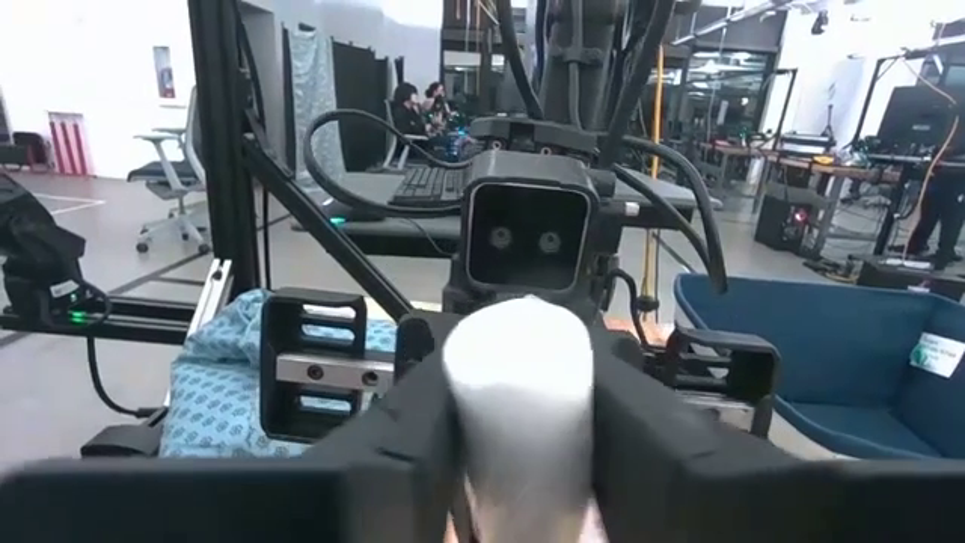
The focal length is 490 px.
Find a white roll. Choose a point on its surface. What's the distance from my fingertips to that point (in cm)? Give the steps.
Where the fingertips would meet: pixel (525, 357), depth ≈ 10.9 cm
White roll: pixel (517, 349), depth ≈ 8.2 cm
Forward = object depth - fingertip depth = 8.2 - 10.9 = -2.7 cm
Right of the fingertips ≈ -0.4 cm
Down from the fingertips ≈ -0.6 cm
Straight-line distance = √(forward² + right² + down²) = √((-2.7)² + (-0.4)² + (-0.6)²) = 2.8 cm
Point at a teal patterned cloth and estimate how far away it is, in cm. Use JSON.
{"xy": [213, 424], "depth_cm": 36.1}
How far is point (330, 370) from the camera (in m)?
0.177
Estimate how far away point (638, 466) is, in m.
0.074
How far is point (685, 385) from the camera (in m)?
0.176
